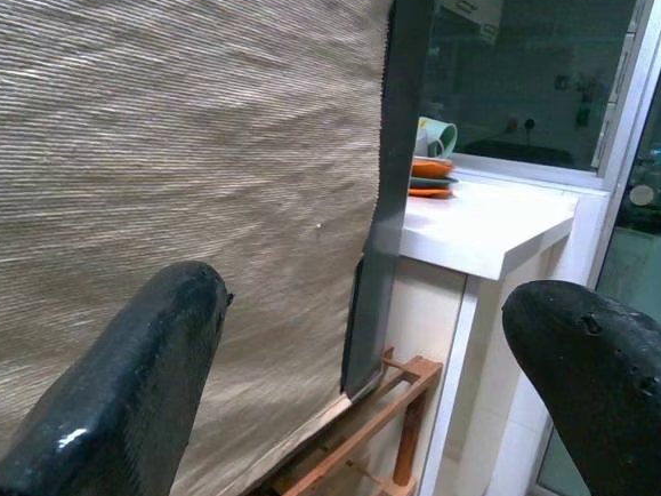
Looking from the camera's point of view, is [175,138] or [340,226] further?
[340,226]

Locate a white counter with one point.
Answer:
[483,229]

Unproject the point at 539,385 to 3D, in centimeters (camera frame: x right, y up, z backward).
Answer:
(4.1, -2.7, -9.0)

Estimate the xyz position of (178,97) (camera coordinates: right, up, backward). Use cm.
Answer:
(-6.8, 6.7, -20.5)

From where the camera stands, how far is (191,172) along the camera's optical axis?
0.220m

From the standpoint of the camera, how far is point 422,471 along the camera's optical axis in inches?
24.19

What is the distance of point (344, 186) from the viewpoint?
0.327 m

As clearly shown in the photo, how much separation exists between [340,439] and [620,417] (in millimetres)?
411

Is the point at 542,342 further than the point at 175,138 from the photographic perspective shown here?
No

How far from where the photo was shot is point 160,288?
0.264ft

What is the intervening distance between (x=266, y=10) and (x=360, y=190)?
0.477ft

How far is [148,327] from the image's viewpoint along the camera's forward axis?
68 mm

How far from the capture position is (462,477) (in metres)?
0.858

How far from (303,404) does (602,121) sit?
0.900 meters

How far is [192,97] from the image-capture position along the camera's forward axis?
0.691 feet

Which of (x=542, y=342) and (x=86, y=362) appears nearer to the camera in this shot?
(x=86, y=362)

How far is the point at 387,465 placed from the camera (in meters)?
0.599

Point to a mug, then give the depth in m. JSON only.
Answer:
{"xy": [442, 134], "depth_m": 0.895}

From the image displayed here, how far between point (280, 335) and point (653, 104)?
0.996 m
